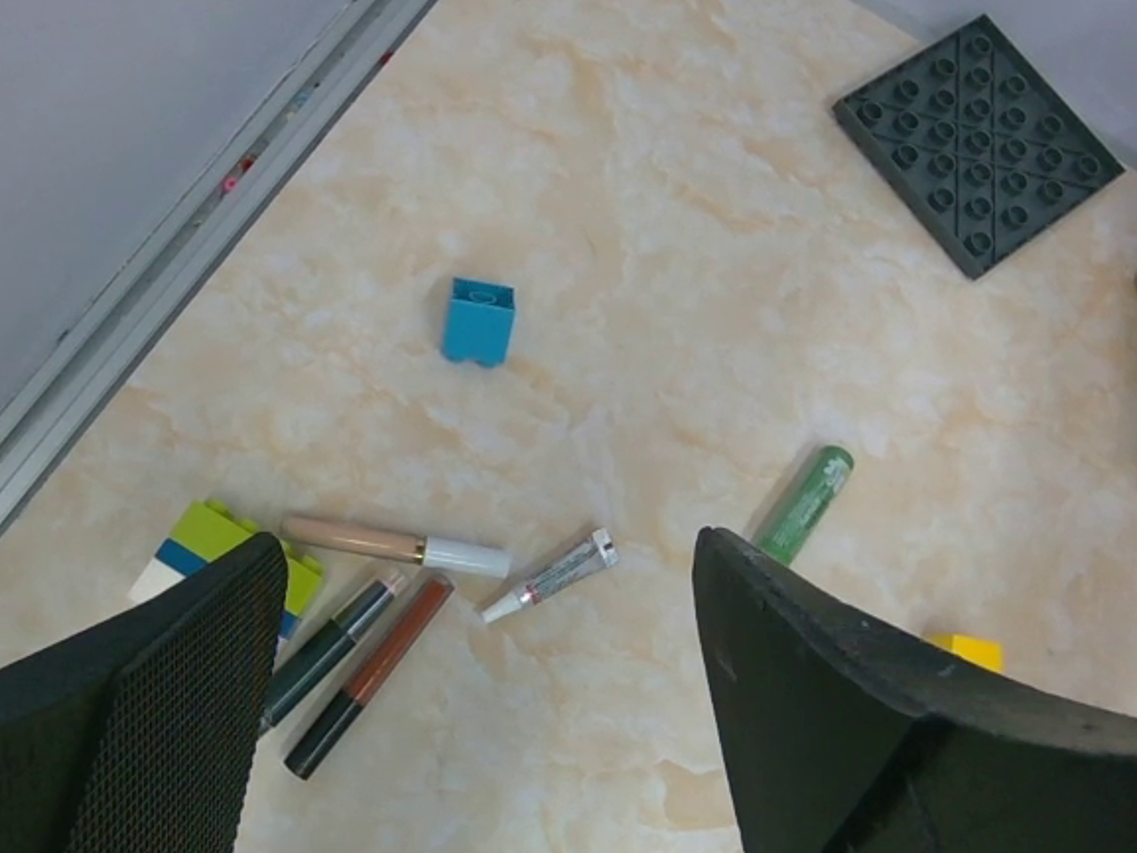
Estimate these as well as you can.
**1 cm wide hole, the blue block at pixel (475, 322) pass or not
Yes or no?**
no

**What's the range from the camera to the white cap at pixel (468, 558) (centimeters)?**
38.7 cm

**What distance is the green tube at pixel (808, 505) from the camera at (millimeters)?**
414 mm

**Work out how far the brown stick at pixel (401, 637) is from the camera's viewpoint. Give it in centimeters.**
37.6 cm

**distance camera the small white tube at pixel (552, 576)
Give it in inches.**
15.6 in

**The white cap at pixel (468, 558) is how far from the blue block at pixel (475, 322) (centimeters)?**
11.1 cm

